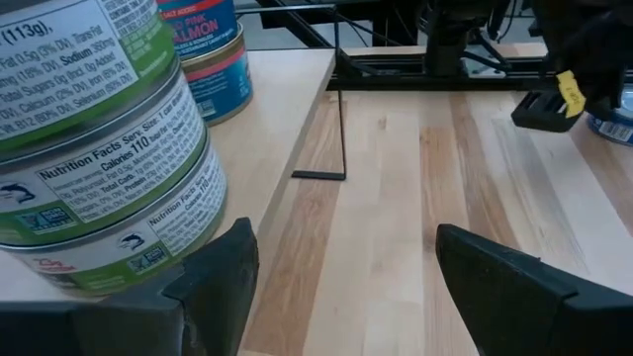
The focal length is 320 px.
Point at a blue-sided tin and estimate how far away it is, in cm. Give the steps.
Location: (216, 70)
Edge pixels: (213, 52), (238, 112)
Size in the image = √((238 - 213)² + (112 - 52)²) = 65 px
Physical size ≈ 4.1 cm
Depth = focal length · physical size / size in the image = 320 · 4.1 / 65 = 20.2 cm
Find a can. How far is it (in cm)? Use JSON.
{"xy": [75, 187], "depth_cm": 9.0}
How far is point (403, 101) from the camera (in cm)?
48.2
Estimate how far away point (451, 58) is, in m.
0.470
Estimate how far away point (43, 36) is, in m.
0.073
